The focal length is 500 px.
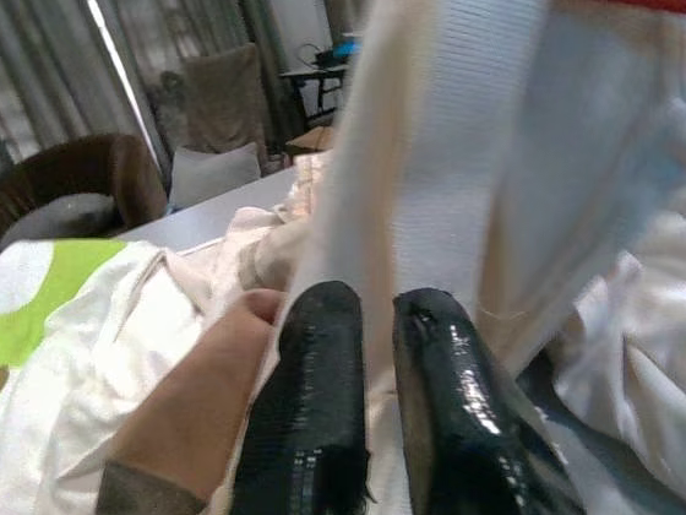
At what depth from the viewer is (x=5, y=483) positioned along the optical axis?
190mm

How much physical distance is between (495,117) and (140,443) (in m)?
0.15

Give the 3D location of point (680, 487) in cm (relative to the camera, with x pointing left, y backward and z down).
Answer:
(-11.2, -16.3, 7.6)

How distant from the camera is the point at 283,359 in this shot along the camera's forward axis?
75 mm

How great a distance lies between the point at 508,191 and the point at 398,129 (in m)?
0.04

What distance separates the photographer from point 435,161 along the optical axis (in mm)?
121

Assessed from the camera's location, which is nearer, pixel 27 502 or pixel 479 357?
pixel 479 357

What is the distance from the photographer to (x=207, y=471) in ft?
0.52

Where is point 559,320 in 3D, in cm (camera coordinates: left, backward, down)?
(-7.0, -16.2, 2.1)

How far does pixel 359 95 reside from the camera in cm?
12.3

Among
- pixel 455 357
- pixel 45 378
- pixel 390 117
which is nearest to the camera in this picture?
pixel 455 357

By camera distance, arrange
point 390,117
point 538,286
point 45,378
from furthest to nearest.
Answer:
point 45,378
point 538,286
point 390,117

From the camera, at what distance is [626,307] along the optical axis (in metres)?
0.22

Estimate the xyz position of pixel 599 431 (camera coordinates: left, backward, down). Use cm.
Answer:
(-10.3, -19.8, 7.0)

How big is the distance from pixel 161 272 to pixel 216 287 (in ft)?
0.24

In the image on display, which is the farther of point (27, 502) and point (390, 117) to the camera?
point (27, 502)

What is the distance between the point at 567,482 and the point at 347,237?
8.4 cm

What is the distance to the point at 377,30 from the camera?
12.1 centimetres

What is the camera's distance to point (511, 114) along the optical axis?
0.412 feet

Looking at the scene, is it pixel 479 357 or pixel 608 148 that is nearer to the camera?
pixel 479 357

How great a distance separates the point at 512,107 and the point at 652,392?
0.12 metres

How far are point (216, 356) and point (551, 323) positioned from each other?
11.3cm

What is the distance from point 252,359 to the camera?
173 millimetres
